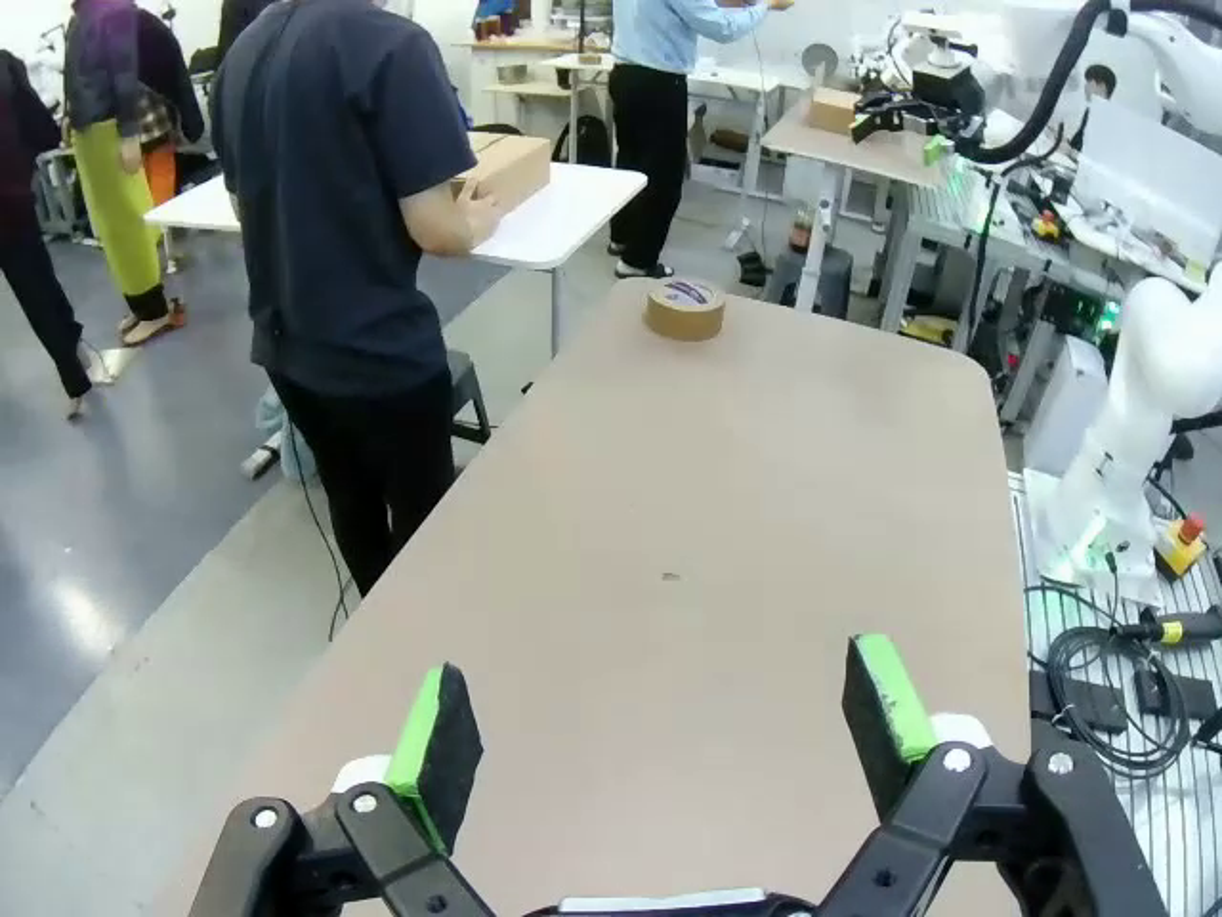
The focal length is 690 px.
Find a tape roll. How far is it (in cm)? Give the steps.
Pixel: (684, 310)
Opposite edges: (646, 310), (722, 310)
Size in the image = 722 - 646 = 76 px
True size: about 10.6 cm
Depth = focal length * true size / size in the image = 690 * 10.6 / 76 = 96.2 cm
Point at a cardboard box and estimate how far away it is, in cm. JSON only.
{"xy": [510, 170], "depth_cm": 127.1}
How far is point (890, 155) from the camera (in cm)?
202.1
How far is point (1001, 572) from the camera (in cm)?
63.7
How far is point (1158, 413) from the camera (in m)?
0.692
